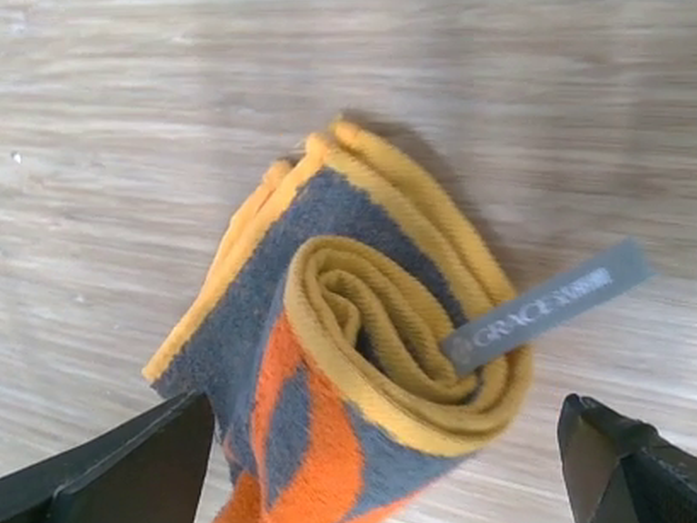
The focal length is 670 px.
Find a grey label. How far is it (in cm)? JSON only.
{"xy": [614, 271], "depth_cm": 15.9}
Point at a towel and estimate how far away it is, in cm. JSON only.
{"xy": [348, 266], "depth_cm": 17.6}
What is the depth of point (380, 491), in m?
0.169
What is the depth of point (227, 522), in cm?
21.2
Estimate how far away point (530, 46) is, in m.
0.161
